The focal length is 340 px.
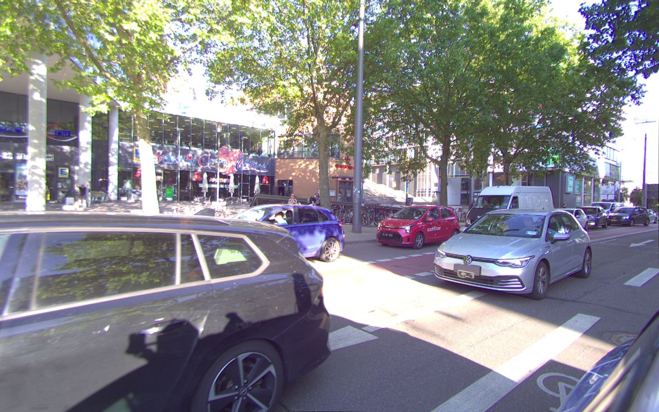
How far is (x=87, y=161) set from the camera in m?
27.0

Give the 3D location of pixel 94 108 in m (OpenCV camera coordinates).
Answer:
(-7.39, -2.88, 10.91)

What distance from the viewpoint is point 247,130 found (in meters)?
48.1

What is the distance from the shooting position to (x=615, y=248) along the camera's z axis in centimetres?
1213

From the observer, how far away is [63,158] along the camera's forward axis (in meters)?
28.6

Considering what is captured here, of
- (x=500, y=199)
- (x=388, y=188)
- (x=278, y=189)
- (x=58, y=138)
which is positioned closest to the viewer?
(x=500, y=199)

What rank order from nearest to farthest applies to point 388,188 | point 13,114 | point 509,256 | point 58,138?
point 509,256
point 58,138
point 13,114
point 388,188

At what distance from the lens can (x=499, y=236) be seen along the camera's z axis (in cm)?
610

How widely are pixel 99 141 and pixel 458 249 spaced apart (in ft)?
126

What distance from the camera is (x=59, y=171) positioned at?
93.5 ft

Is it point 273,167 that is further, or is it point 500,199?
point 273,167

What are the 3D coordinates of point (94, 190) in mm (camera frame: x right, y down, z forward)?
(-21215, -1023, 31324)

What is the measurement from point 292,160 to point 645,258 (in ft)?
127

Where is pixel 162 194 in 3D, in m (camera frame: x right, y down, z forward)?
(-18.28, -0.78, 38.34)

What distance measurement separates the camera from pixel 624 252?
10.8m

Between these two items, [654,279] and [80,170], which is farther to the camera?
[80,170]

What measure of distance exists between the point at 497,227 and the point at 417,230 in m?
3.96

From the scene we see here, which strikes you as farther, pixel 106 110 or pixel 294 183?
pixel 294 183

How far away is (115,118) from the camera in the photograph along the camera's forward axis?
112ft

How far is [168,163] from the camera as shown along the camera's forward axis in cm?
3820

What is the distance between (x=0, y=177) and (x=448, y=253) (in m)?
35.5

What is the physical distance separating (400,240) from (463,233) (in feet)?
15.9

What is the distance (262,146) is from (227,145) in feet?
21.0
